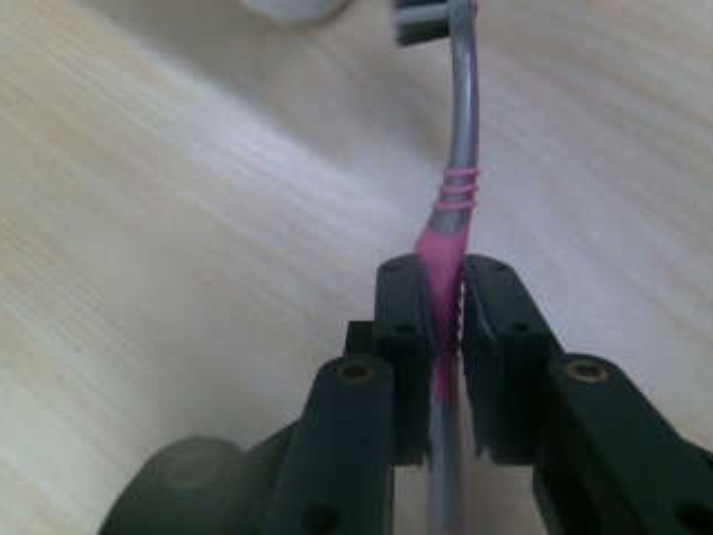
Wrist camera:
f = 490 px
> Of the two, point (395, 224) and the pink-and-grey toothbrush at pixel (460, 168), which one is farther back?
Point (395, 224) is farther.
> does point (94, 259) sit closer to the lens than point (420, 373) does
no
> Could you estimate how far point (241, 34) is from the camera? Use centimetres. Round it.
Around 16 centimeters.
> Tell me how far it is between the pink-and-grey toothbrush at pixel (460, 168) and point (301, 112). Use centimetres. Round it.
Looks like 7 centimeters.
> Looking at this photo, what's the depth of point (246, 61)? Use centimetres. Round it.
It's about 15 centimeters away.
> Find the real distance, not the image one, between point (246, 61) and point (241, 34). Use centimetres. Round it.
roughly 1 centimeter
